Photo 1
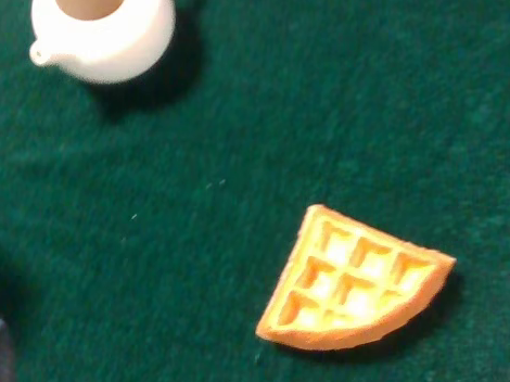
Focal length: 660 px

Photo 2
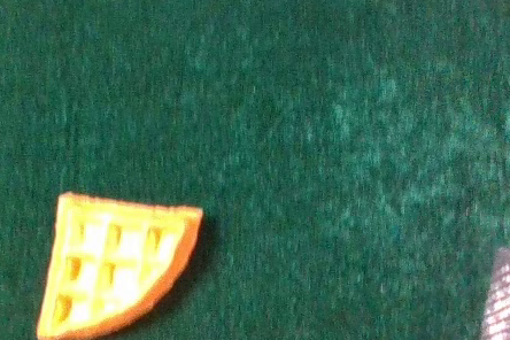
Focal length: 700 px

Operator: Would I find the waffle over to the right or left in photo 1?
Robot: Right.
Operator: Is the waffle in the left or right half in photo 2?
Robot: Left.
